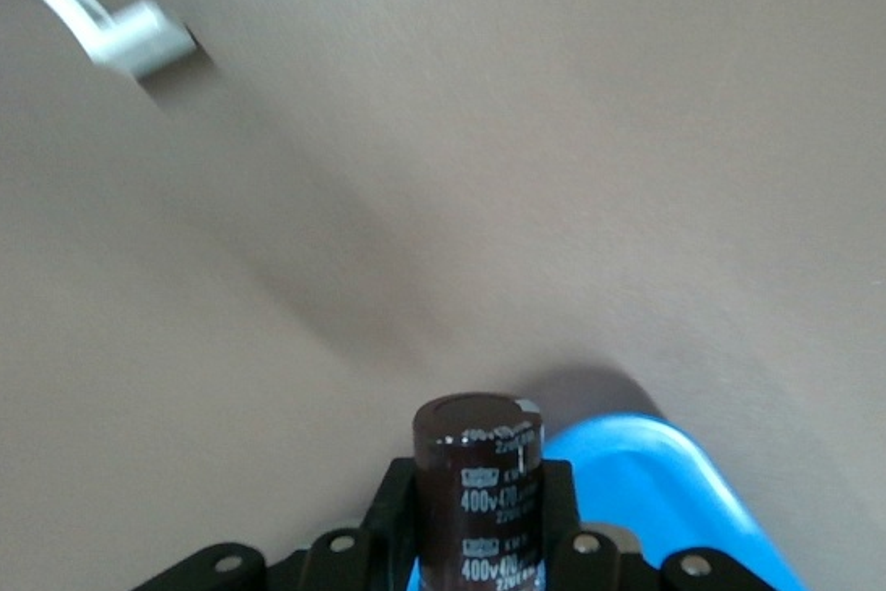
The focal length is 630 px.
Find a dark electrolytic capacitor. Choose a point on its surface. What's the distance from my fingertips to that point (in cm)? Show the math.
Where the fingertips would meet: at (479, 519), depth ≈ 16.4 cm
Dark electrolytic capacitor: at (478, 441), depth ≈ 13.0 cm
Forward = object depth − fingertip depth = 13.0 − 16.4 = -3.4 cm
Right of the fingertips ≈ 0.2 cm
Down from the fingertips ≈ -2.9 cm
Straight-line distance = √(forward² + right² + down²) = √((-3.4)² + 0.2² + (-2.9)²) = 4.5 cm
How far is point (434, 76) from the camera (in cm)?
22.2
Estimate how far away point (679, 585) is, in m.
0.105
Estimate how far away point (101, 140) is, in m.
0.215
